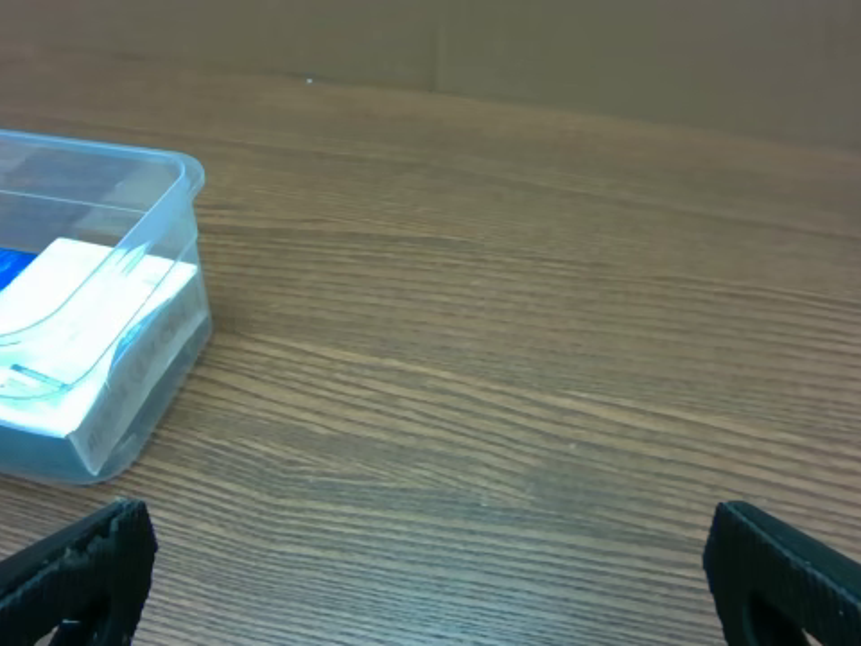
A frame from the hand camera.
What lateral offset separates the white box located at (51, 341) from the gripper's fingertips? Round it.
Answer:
14 cm to the left
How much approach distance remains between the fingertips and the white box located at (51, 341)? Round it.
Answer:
12 cm
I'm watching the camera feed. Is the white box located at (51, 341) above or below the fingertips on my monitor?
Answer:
above
